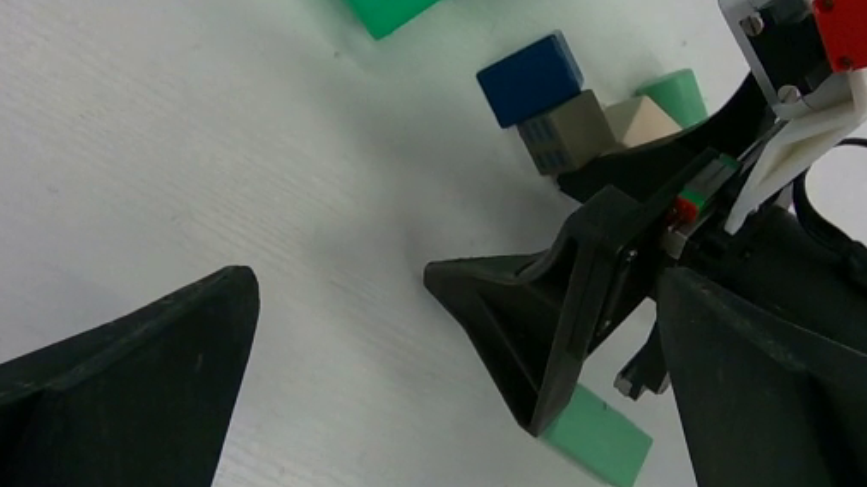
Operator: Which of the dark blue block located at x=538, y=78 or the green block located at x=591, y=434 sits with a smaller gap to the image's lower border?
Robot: the green block
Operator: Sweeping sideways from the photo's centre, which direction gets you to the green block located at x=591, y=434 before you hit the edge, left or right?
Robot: right
